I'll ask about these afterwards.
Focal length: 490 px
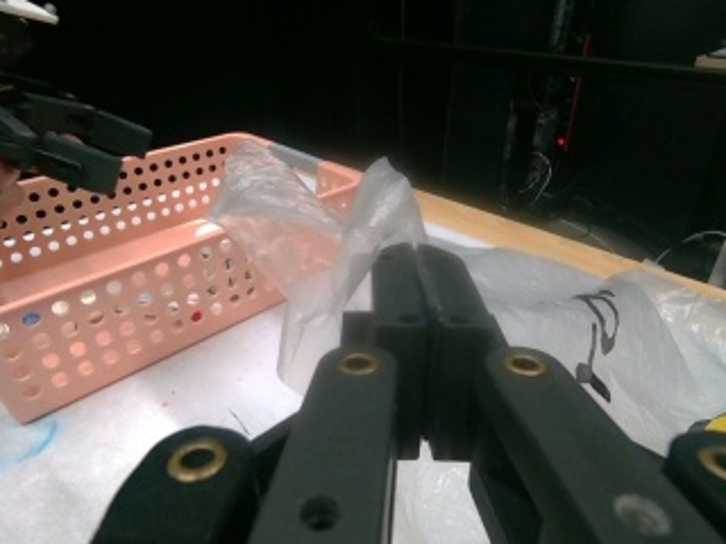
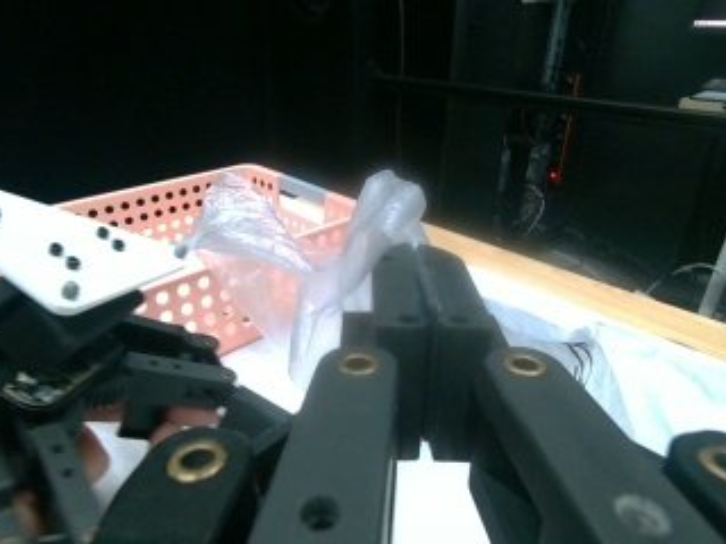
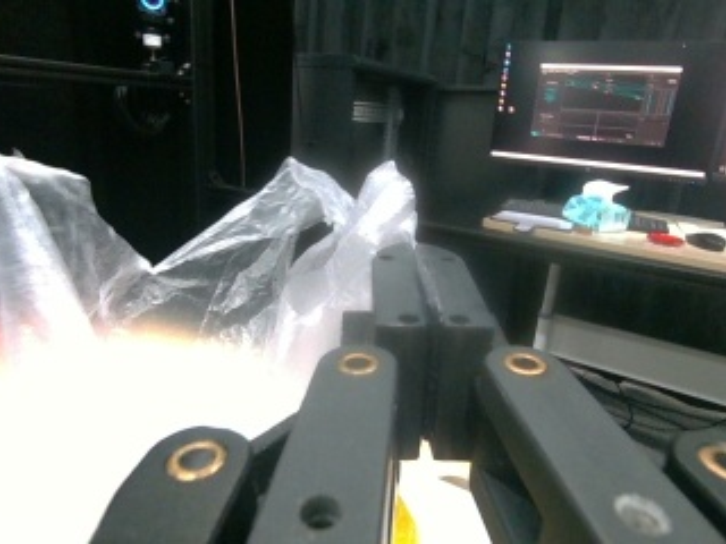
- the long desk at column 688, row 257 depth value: 101 cm
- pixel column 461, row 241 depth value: 109 cm
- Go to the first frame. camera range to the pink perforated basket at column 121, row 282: 30 cm
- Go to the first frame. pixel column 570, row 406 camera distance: 6 cm
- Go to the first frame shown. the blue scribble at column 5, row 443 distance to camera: 29 cm
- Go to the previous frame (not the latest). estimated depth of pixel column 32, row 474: 17 cm
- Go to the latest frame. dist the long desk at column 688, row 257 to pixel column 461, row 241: 47 cm
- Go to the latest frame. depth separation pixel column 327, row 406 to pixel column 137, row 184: 138 cm
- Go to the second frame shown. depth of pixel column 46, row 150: 103 cm
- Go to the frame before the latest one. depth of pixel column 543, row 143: 195 cm
